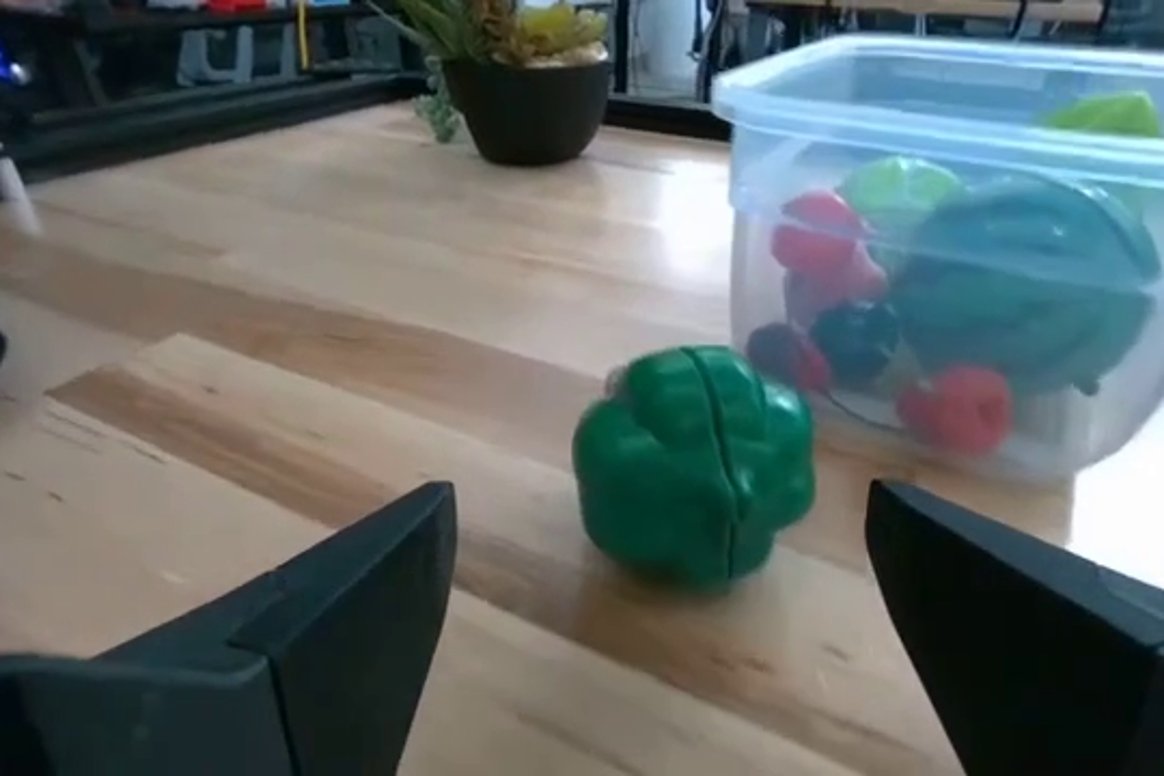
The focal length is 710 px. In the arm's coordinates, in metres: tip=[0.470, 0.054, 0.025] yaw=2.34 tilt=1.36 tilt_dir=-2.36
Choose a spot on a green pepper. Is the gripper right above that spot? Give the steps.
Green pepper: at (693, 466)
Going straight down, the gripper lands at: (663, 671)
Error right in the picture ≈ 0.005 m
Error up in the picture ≈ 0.016 m
Picture right, in the arm's axes = (cos(yaw), sin(yaw)) = (cos(2.34), sin(2.34)) = (-0.696, 0.718)
Picture up, in the arm's axes = (-sin(yaw), cos(yaw)) = (-0.718, -0.696)
Move = error right × picture right + error up × picture up = 0.005 × (-0.696, 0.718) + 0.016 × (-0.718, -0.696) = (-0.015, -0.008) m
New position = tip + move = (0.470, 0.054) + (-0.015, -0.008) = (0.455, 0.046) m
Distance to move = √((-0.015)² + (-0.008)²) = 0.017 m
Lined up (within 0.02 m)? 0.017 < 0.02, so yes
